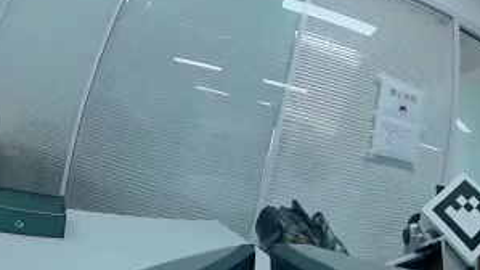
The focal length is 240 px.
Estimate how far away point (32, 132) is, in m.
1.137
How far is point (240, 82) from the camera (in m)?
1.250
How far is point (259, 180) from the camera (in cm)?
120.9
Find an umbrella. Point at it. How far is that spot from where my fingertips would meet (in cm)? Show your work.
Where the fingertips would meet: pixel (274, 241), depth: about 11.0 cm
Umbrella: pixel (299, 225), depth: about 22.8 cm
Forward = object depth - fingertip depth = 22.8 - 11.0 = 11.8 cm
Right of the fingertips: about 3.3 cm
Down from the fingertips: about 4.1 cm
Distance = sqrt(forward^2 + right^2 + down^2) = sqrt(11.8^2 + 3.3^2 + 4.1^2) = 12.9 cm
